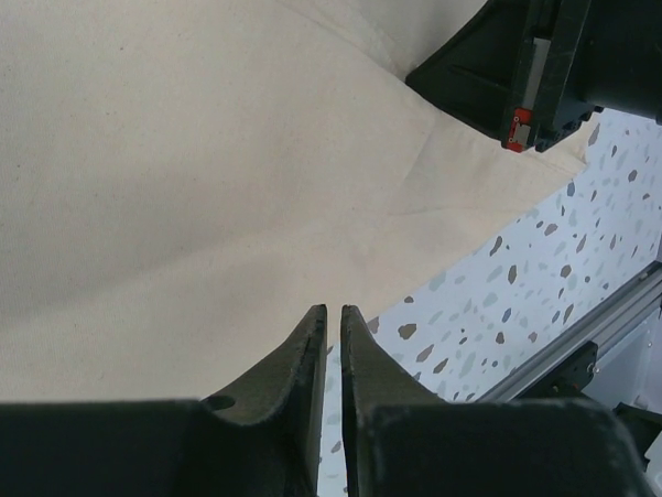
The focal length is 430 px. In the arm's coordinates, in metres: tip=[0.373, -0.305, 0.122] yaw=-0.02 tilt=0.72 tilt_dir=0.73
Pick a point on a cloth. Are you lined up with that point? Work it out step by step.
Cloth: pixel (224, 164)
Going straight down, the gripper lands at: (235, 225)
Gap right in the image: about -0.004 m
Gap up in the image: about 0.033 m
Image right, in the arm's axes = (cos(yaw), sin(yaw)) = (cos(-0.02), sin(-0.02)) = (1.000, -0.020)
Image up, in the arm's axes = (-sin(yaw), cos(yaw)) = (0.020, 1.000)
Move = gap right * image right + gap up * image up = -0.004 * (1.000, -0.020) + 0.033 * (0.020, 1.000) = (-0.003, 0.033) m
Target = tip + move = (0.373, -0.305) + (-0.003, 0.033) = (0.370, -0.272) m
Length of the move = sqrt((-0.003)^2 + 0.033^2) = 0.033 m
Lined up (within 0.02 m)? 0.033 >= 0.02, so no
